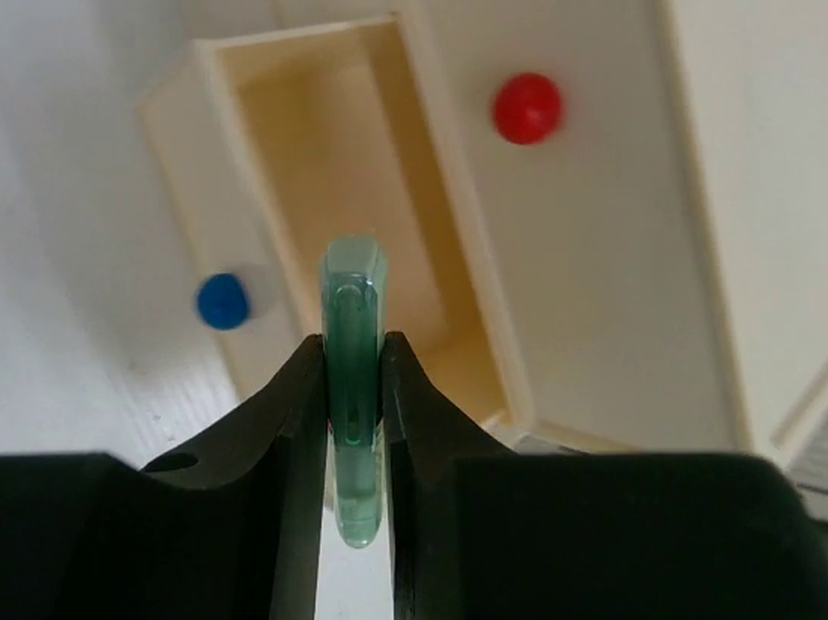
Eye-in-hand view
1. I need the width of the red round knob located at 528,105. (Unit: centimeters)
1.8 cm
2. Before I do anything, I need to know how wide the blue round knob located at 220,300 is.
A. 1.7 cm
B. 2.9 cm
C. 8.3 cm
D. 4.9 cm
A
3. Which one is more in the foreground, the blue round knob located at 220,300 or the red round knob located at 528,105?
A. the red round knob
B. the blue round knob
A
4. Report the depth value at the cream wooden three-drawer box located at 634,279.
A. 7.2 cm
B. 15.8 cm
B
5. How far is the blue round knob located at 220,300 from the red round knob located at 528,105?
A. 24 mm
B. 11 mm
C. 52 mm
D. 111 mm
D
